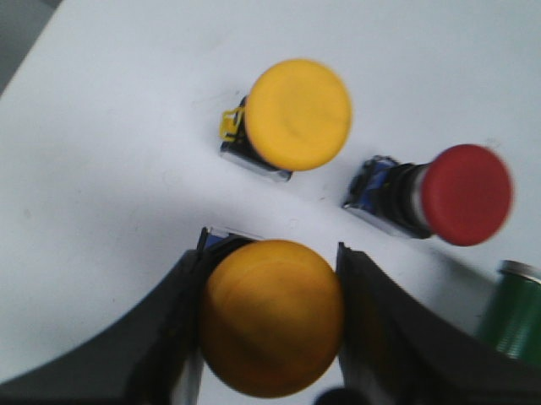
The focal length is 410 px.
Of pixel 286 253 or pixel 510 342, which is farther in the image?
pixel 510 342

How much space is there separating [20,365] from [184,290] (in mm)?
145

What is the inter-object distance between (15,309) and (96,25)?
13.8 cm

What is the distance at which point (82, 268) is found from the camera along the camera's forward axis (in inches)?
7.71

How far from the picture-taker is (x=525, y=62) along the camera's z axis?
25.2cm

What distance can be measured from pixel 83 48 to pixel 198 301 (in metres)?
0.152

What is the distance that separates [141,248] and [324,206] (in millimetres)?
96

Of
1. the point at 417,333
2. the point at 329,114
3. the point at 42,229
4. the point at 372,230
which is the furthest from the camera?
the point at 372,230

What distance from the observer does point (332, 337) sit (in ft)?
0.346

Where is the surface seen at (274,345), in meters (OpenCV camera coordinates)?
(0.001, 0.039, 0.101)

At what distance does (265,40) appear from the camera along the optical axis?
0.721 ft

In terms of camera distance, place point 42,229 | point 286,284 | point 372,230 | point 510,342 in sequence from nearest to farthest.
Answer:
point 286,284
point 510,342
point 42,229
point 372,230

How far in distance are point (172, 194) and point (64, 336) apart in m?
0.081

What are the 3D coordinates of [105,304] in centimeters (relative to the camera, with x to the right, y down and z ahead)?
(-7.8, 5.7, 19.7)

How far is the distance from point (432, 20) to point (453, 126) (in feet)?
0.204

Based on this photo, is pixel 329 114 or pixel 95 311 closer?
pixel 329 114

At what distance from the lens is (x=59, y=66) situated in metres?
0.198

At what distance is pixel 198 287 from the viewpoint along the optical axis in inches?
4.17

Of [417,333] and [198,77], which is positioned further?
[198,77]

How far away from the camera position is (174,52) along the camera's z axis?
0.209 meters

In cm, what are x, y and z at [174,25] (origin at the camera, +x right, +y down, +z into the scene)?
(-4.9, -8.0, 21.0)

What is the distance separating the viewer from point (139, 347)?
71 millimetres

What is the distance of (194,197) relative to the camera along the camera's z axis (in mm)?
208
